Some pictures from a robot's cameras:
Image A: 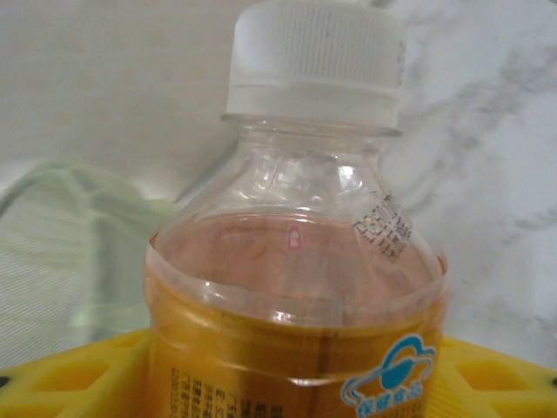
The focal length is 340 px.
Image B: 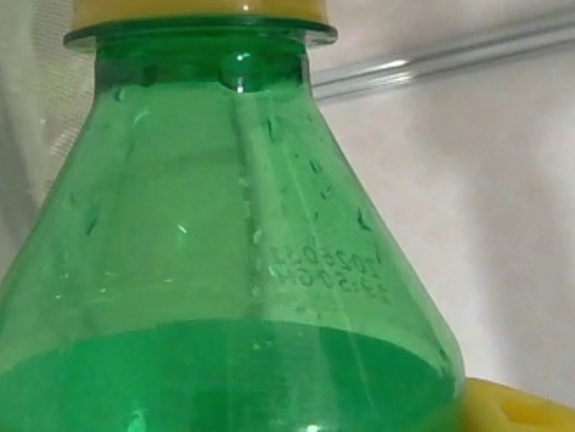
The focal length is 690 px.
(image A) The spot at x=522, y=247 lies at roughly 31.4 centimetres from the camera.
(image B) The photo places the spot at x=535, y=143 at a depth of 81.8 centimetres.
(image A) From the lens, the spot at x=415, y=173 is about 39.0 centimetres away.
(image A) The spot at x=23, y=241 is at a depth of 32.4 centimetres.
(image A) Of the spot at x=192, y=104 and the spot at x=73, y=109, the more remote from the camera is the spot at x=192, y=104.
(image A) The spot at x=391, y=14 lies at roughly 47.4 centimetres from the camera.
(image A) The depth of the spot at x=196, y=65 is 46.2 centimetres.
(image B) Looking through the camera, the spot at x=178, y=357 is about 6.3 centimetres away.
